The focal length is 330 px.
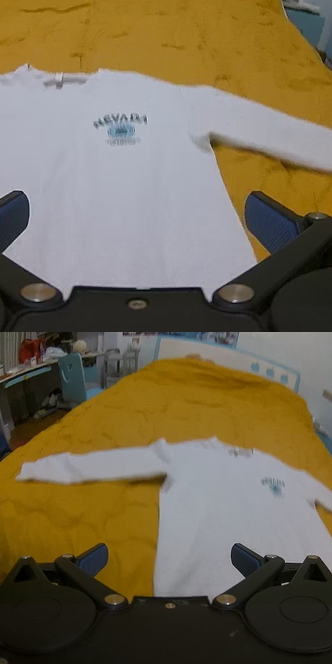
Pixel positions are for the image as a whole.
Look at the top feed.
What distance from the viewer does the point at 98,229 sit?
0.379 metres

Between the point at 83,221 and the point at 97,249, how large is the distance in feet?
0.145

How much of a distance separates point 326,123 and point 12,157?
0.586 metres

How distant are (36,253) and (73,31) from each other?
689 mm

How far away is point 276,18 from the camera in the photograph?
46.79 inches

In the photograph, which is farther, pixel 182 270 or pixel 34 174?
pixel 34 174

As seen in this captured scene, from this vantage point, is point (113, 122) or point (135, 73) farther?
point (135, 73)

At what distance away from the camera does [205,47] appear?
2.736 feet

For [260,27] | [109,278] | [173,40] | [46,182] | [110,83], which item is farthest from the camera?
[260,27]

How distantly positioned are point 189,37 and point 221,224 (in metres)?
0.644

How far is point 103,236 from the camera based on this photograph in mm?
373

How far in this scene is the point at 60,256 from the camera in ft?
1.122

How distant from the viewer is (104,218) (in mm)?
393

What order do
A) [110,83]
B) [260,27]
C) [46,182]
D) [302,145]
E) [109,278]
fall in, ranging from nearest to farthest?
[109,278] < [46,182] < [302,145] < [110,83] < [260,27]

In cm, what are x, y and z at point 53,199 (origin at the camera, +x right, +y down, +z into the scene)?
(-13.9, 4.5, 40.3)

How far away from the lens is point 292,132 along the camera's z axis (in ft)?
1.869

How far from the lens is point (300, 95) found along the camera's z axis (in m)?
0.704

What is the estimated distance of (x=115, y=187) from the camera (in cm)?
43.6

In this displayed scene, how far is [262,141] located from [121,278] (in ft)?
1.079

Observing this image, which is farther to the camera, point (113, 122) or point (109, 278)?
point (113, 122)

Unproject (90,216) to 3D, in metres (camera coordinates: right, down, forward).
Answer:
(-0.089, 0.062, 0.392)

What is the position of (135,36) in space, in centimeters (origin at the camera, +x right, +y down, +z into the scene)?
(-7.8, -34.4, 84.5)

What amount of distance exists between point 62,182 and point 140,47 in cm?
48.8
